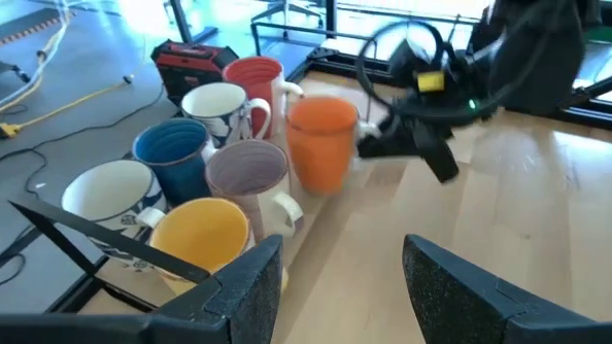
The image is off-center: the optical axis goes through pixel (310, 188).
How is the handle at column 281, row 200 positioned relative to the gripper's fingertips? Answer with x, y, z in cm, where the camera axes are x right, y down, z forward. -4.0, -0.8, 22.7
